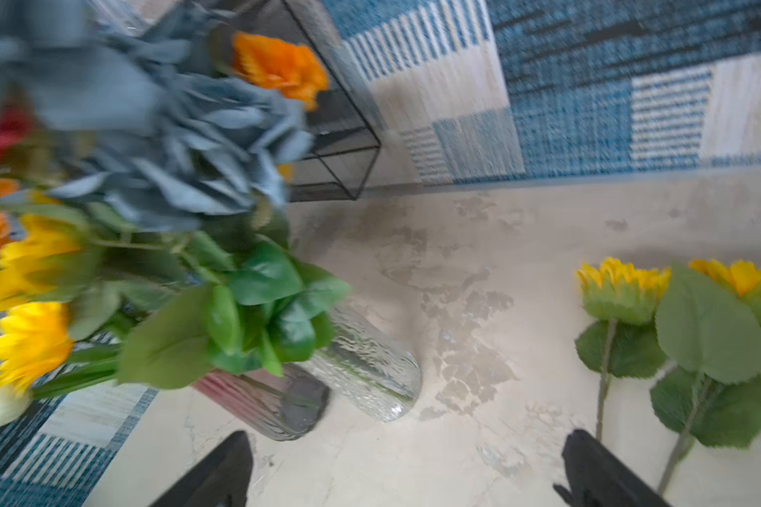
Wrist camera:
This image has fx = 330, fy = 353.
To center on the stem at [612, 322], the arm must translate right.
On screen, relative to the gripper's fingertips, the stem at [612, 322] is higher.
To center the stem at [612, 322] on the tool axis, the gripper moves 20 cm to the right and 10 cm down.
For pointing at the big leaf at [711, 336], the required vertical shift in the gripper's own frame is down.
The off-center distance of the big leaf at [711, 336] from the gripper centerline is 24 cm to the right.
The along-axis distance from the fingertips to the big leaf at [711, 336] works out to 16 cm.
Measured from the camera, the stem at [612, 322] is 32 cm away.
